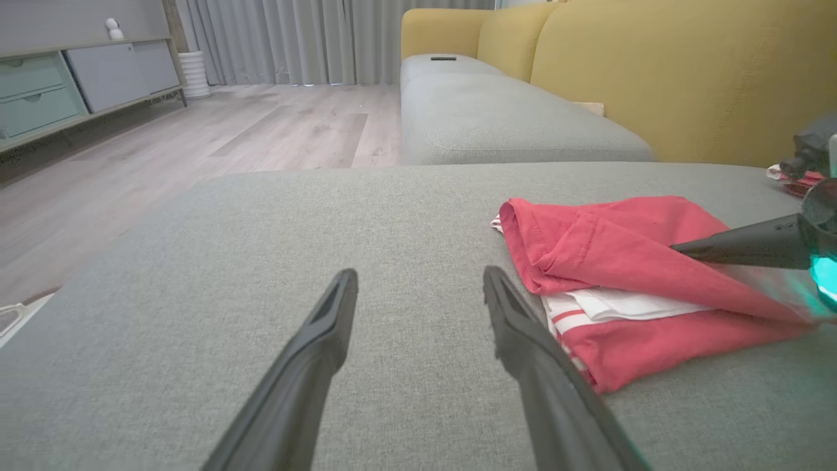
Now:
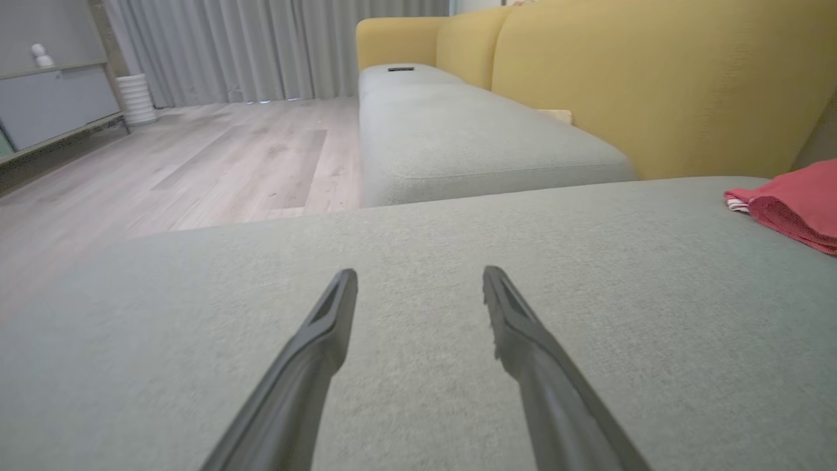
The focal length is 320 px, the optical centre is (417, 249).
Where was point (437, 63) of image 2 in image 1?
[478, 54]
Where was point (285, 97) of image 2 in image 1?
[328, 81]
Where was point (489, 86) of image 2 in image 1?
[528, 78]
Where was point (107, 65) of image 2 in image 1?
[171, 41]
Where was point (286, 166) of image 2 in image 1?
[329, 144]
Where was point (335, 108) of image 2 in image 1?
[376, 94]
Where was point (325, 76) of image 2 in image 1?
[368, 63]
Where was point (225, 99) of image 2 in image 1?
[272, 80]
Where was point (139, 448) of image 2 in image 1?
[280, 272]
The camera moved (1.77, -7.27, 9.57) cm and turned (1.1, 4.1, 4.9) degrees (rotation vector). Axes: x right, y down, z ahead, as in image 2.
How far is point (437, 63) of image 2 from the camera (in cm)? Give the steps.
Match in image 1: (478, 54)
Lens distortion: small
Corrected for the turn = (478, 54) rotated by (-1.1, -4.1, -4.9) degrees = (438, 61)
Shift in y = 61 - 63 = -2 px, too small to triangulate
Depth by eye ≈ 245.3 cm
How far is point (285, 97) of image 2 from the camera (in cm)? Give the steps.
Match in image 1: (328, 81)
Lens distortion: small
Corrected for the turn = (328, 81) rotated by (-1.1, -4.1, -4.9) degrees = (290, 94)
Shift in x = 290 - 285 = 5 px, too small to triangulate
Depth by eye ≈ 334.7 cm
